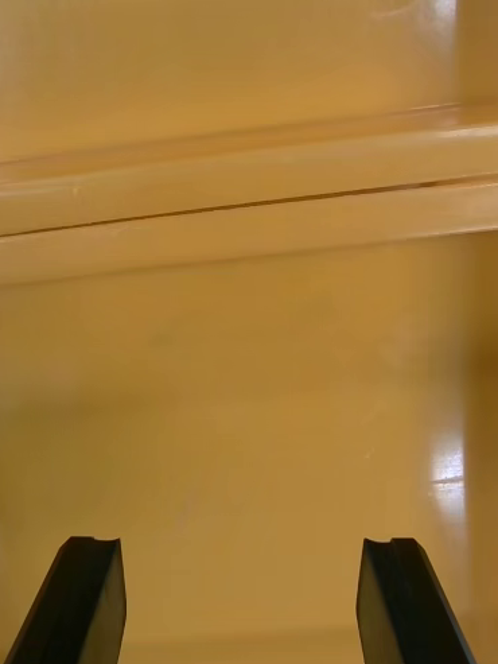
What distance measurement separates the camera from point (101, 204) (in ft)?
0.511

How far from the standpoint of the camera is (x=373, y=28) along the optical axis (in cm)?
19.5

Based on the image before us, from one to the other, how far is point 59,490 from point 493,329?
223 millimetres

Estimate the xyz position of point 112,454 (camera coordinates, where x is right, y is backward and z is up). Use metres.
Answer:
(-0.067, -0.263, -0.059)

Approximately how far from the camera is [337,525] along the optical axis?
28.1cm

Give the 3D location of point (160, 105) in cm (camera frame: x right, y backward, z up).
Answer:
(-3.5, -20.4, 9.0)

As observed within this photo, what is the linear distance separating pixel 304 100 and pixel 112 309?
12.0cm

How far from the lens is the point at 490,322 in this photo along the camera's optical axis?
0.785 feet

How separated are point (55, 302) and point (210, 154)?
0.117 meters

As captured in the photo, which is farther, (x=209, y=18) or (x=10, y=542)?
(x=10, y=542)

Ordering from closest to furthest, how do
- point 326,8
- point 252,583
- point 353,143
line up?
point 353,143
point 326,8
point 252,583

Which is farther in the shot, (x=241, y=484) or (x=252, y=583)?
(x=252, y=583)

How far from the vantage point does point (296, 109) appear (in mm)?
206

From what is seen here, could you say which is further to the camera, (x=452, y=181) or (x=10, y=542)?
(x=10, y=542)

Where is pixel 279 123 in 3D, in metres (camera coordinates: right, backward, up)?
(0.012, -0.207, 0.083)

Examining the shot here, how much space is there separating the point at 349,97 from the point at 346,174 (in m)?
0.069

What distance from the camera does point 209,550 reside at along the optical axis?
285 millimetres

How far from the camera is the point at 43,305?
234 millimetres

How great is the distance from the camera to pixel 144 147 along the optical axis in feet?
0.681

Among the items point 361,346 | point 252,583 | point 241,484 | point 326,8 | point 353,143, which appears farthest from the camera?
point 252,583

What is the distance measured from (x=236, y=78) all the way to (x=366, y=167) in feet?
0.264

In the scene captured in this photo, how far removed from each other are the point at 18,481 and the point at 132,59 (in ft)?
0.675

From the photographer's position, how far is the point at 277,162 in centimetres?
15.2
